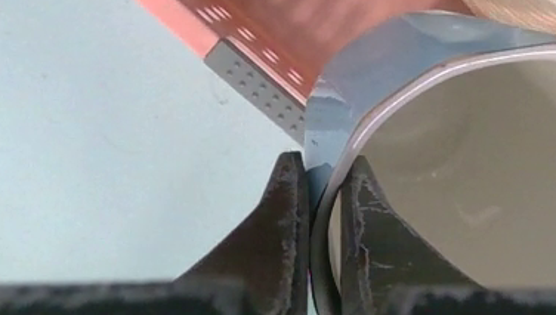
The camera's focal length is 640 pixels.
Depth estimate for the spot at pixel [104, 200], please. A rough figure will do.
340 mm
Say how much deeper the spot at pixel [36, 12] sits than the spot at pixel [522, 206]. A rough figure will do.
164 mm
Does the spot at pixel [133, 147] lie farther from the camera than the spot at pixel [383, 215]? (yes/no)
yes
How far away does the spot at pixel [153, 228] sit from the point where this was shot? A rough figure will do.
342 mm
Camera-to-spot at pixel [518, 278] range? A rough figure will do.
155 mm
